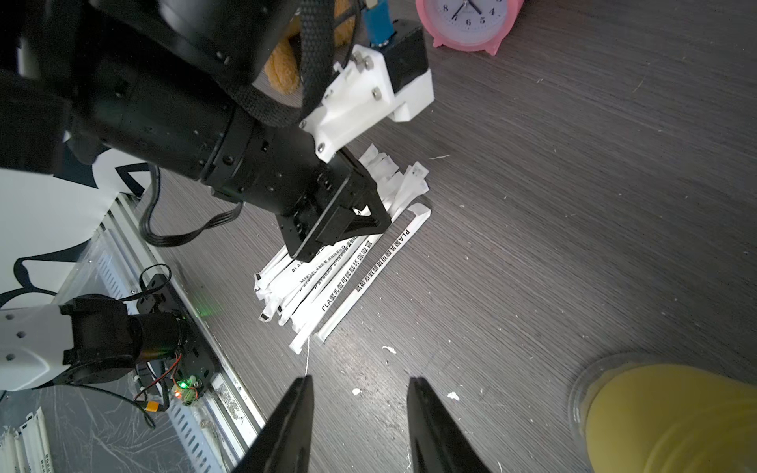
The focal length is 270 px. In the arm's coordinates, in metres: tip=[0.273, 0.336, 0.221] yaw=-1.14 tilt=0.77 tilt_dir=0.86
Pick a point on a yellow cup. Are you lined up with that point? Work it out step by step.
Yellow cup: pixel (658, 418)
Where the gripper would land, going straight down: (437, 331)
Gap right in the picture ~ 0.127 m
Gap up in the picture ~ -0.029 m
Picture right, in the arm's axes = (cos(yaw), sin(yaw)) = (cos(-1.14), sin(-1.14)) = (0.418, -0.909)
Picture up, in the arm's axes = (-sin(yaw), cos(yaw)) = (0.909, 0.418)
Move = gap right * picture right + gap up * picture up = 0.127 * (0.418, -0.909) + (-0.029) * (0.909, 0.418) = (0.027, -0.128) m
Target = tip + move = (0.273, 0.336) + (0.027, -0.128) = (0.300, 0.208) m
Length of the move = sqrt(0.027**2 + (-0.128)**2) = 0.131 m
Lined up (within 0.02 m)? 0.131 >= 0.02, so no
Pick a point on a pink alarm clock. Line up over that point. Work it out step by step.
Pink alarm clock: pixel (466, 25)
Where the gripper would land, going straight down: (437, 331)
Gap right in the picture ~ 0.052 m
Gap up in the picture ~ 0.297 m
Picture right, in the arm's axes = (cos(yaw), sin(yaw)) = (cos(-1.14), sin(-1.14)) = (0.418, -0.909)
Picture up, in the arm's axes = (-sin(yaw), cos(yaw)) = (0.909, 0.418)
Move = gap right * picture right + gap up * picture up = 0.052 * (0.418, -0.909) + 0.297 * (0.909, 0.418) = (0.292, 0.077) m
Target = tip + move = (0.273, 0.336) + (0.292, 0.077) = (0.565, 0.413) m
Length of the move = sqrt(0.292**2 + 0.077**2) = 0.302 m
Lined up already (within 0.02 m)? 0.302 >= 0.02, so no
